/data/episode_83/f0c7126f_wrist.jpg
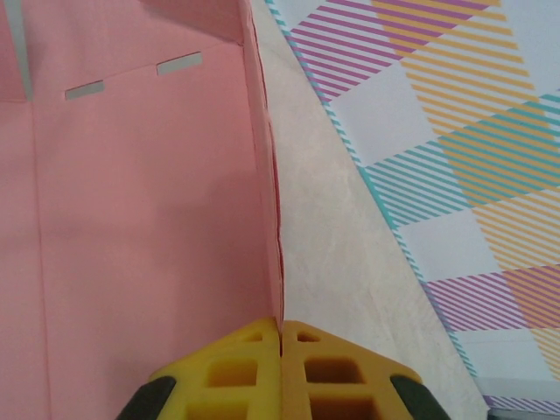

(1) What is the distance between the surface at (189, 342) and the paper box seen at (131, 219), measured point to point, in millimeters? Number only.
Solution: 62
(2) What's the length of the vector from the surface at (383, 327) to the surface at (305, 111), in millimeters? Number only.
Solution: 228
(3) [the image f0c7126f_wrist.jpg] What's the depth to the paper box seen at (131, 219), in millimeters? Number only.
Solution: 158
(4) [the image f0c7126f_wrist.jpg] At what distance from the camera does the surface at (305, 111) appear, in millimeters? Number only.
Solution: 340
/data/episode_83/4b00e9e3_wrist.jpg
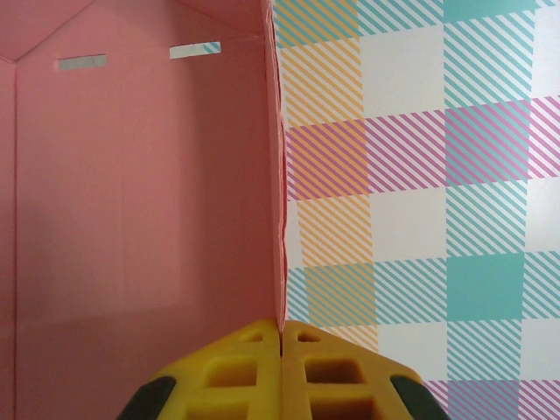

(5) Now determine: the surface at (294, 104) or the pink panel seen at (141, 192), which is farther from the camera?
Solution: surface at (294, 104)
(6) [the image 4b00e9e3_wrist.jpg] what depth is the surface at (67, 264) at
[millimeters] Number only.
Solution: 121
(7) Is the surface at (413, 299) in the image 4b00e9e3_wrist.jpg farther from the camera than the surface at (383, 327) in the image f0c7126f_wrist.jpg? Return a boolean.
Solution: True
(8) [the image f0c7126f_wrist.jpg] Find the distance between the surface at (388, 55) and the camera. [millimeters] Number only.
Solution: 330
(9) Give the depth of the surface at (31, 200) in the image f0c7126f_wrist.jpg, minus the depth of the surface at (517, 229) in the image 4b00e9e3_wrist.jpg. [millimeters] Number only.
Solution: -230
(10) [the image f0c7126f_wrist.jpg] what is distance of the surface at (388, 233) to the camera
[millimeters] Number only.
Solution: 391
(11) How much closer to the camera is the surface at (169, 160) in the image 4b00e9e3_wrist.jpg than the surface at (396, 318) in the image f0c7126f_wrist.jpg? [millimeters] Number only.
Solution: 243
